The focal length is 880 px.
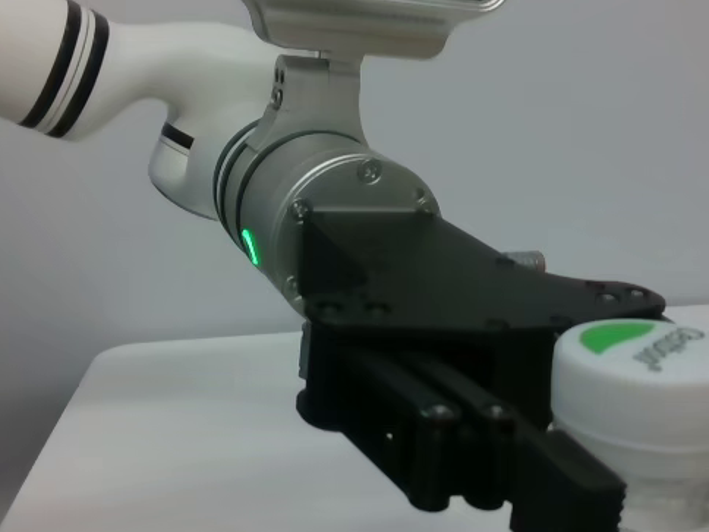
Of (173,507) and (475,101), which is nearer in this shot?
(173,507)

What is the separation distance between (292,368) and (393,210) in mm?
442

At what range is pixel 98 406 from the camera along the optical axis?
25.64 inches

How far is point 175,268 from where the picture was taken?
0.75m

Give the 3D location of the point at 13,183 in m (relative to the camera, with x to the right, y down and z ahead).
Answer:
(-0.268, -0.065, 0.718)

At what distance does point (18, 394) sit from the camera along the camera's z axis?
0.78 m

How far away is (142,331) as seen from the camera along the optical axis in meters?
0.77

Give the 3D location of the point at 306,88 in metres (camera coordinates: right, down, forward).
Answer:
(-0.015, -0.055, 0.274)

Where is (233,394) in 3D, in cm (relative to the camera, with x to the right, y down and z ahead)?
(-8.8, 9.5, 65.8)

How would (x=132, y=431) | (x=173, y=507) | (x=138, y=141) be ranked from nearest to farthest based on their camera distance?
1. (x=173, y=507)
2. (x=132, y=431)
3. (x=138, y=141)

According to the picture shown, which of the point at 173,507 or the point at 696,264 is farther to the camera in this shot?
the point at 696,264

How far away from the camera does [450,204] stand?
745mm

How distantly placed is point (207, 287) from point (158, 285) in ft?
0.13

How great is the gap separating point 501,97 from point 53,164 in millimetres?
362

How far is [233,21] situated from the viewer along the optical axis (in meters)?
0.68

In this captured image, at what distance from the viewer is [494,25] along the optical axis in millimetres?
697

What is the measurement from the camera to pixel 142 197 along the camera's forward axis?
2.389 feet

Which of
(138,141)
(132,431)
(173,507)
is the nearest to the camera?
(173,507)

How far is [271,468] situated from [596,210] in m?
0.37

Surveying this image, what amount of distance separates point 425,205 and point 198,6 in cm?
46.4

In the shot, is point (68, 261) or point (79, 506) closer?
point (79, 506)

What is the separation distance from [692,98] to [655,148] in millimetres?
49

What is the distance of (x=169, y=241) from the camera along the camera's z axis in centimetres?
74.1
